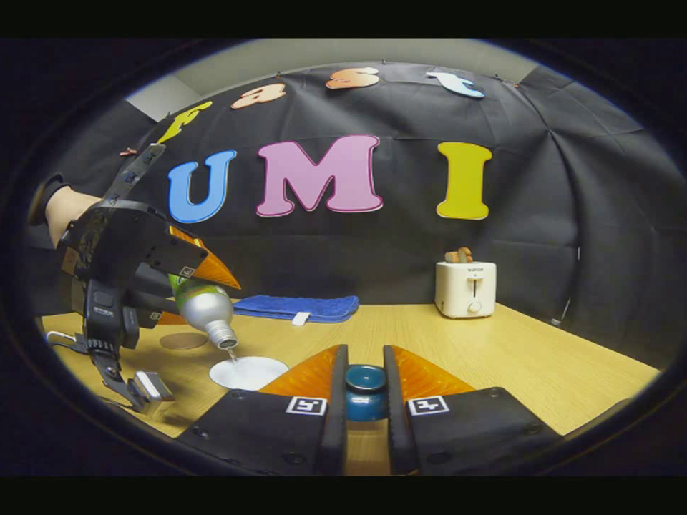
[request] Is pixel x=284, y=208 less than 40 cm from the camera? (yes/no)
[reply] No.
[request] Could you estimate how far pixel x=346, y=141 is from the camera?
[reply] Approx. 53.6 cm.
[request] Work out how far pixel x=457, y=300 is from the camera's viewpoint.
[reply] Approx. 42.7 cm.
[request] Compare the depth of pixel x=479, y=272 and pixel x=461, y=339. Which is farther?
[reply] Pixel x=479, y=272.
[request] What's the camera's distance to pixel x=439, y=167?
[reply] Approx. 52.2 cm.
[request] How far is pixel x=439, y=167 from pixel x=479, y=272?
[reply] Approx. 35.4 cm.
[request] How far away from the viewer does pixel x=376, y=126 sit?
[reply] Approx. 51.7 cm.
